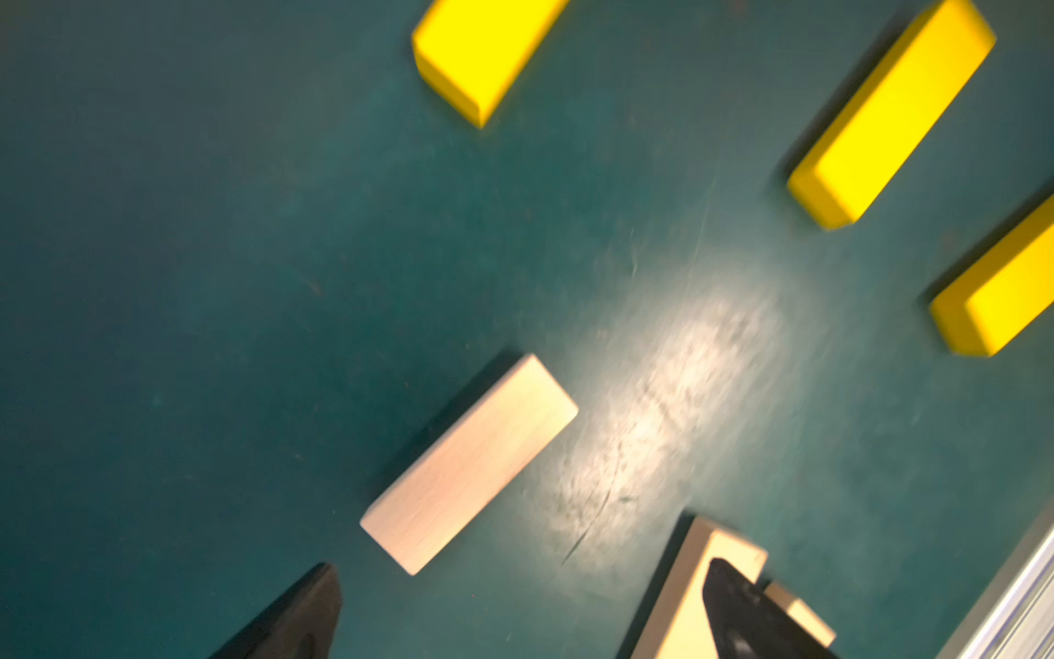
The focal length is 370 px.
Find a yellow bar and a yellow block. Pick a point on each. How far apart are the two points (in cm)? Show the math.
Yellow bar: pixel (477, 39), depth ~ 12.5 cm
Yellow block: pixel (902, 99), depth ~ 15.0 cm
Difference across the image ~ 17.0 cm
Depth difference = 15.0 - 12.5 = 2.5 cm
Distance = sqrt(difference across the image**2 + depth difference**2) = sqrt(17.0**2 + 2.5**2) = 17.2 cm
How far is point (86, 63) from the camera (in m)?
0.122
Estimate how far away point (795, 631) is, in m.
0.067
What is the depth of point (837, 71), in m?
0.158
